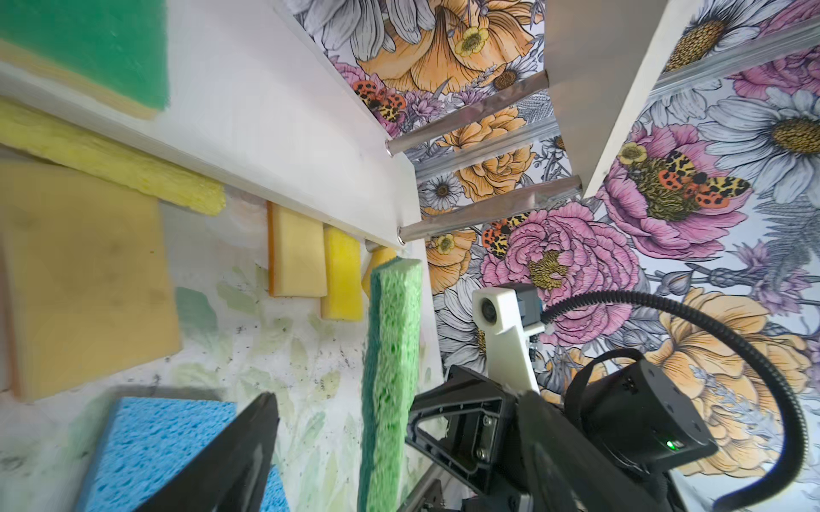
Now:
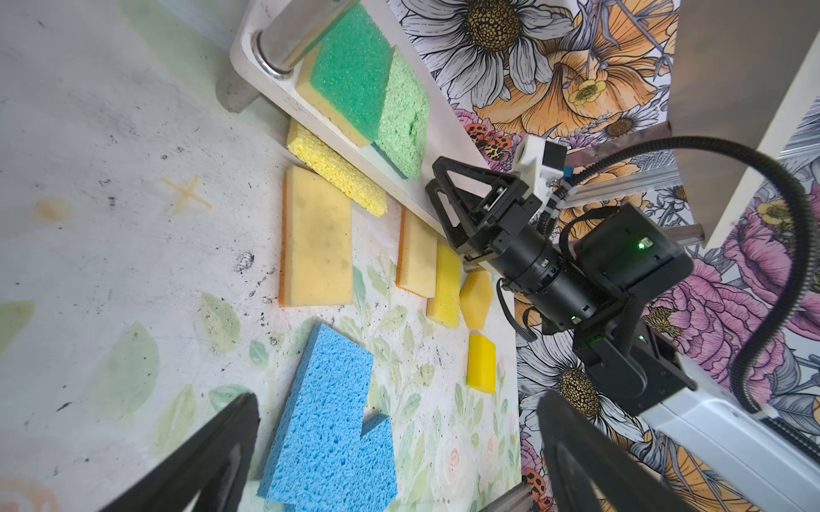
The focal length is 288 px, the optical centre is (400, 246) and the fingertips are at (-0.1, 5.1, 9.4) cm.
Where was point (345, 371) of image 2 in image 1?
[182, 448]
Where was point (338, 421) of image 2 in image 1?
out of view
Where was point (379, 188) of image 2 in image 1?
[199, 175]
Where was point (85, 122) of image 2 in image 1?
out of view
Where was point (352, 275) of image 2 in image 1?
[177, 308]
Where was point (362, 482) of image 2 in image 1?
out of view
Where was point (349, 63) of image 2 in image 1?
out of view
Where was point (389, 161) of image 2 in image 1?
[207, 136]
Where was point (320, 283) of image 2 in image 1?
[105, 342]
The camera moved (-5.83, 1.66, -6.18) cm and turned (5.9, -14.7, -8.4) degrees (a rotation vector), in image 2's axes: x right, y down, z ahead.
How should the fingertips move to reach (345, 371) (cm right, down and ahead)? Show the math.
In image 1: (182, 448)
Lens distortion: small
Without the rotation = (182, 448) rotated by (-5.9, 14.7, 8.4) degrees = (246, 432)
Disparity in x = 246 − 345 = -99 px
Pixels from centre = 246 − 400 = -154 px
Depth = (focal length × move right − pixels from centre × move ahead) / disparity = (288 × (-5.83) − (-154) × (-6.18)) / (-99) = (-1679.04 − 951.72) / (-99) = -2630.76 / (-99) = 26.6 cm
Right of the camera ≈ -5.1 cm
Down from the camera ≈ 10.8 cm
Offset = (right, down, depth) − fingertips = (-5.1, 10.8, 26.6) − (-0.1, 5.1, 9.4) = (-5.0, 5.7, 17.2) cm
Between the fingers? no
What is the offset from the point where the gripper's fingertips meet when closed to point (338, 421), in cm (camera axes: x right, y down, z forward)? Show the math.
In image 1: out of view, so can't triangulate
Depth by eye ≈ 25.0 cm
Right of the camera ≈ -5.4 cm
Down from the camera ≈ 14.2 cm
Offset = (right, down, depth) − fingertips = (-5.4, 14.2, 25.0) − (-0.1, 5.1, 9.4) = (-5.3, 9.1, 15.6) cm
Between the fingers? no
